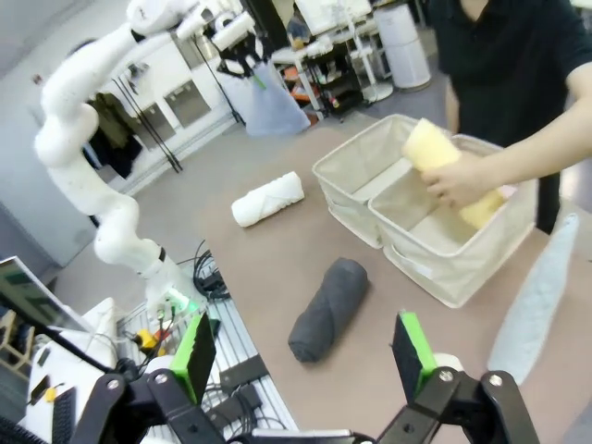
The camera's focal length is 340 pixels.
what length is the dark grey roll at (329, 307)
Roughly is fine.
Estimated 21 cm.

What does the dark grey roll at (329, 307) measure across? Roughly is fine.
8 cm, roughly.

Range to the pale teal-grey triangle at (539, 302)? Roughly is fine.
37 cm, roughly.

